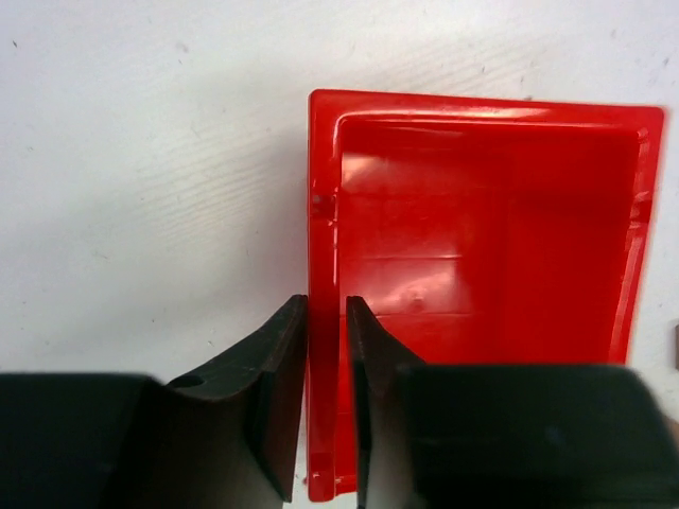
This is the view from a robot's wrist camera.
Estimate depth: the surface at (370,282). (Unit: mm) approximately 204 mm
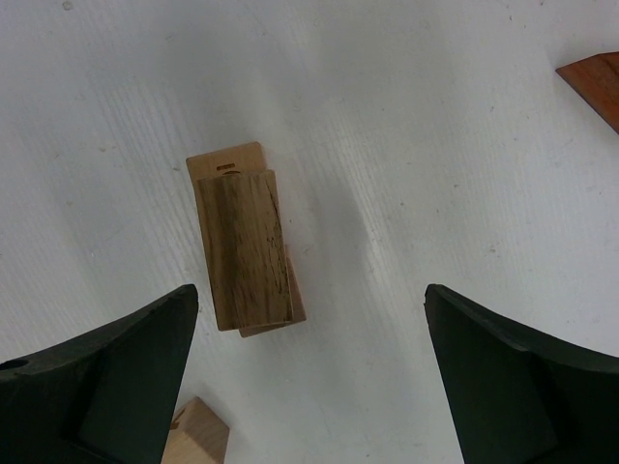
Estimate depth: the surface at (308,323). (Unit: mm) approximately 214 mm
